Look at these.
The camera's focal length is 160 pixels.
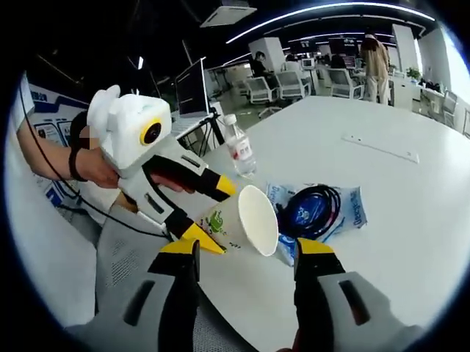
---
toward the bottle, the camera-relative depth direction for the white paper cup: farther
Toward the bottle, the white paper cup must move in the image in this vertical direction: up.
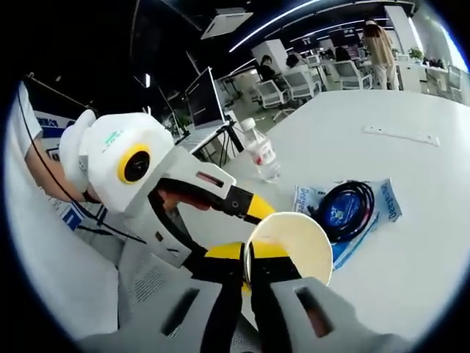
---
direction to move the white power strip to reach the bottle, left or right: left
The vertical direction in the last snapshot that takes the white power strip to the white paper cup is down.
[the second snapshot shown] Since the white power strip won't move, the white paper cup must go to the right in the image to meet it.
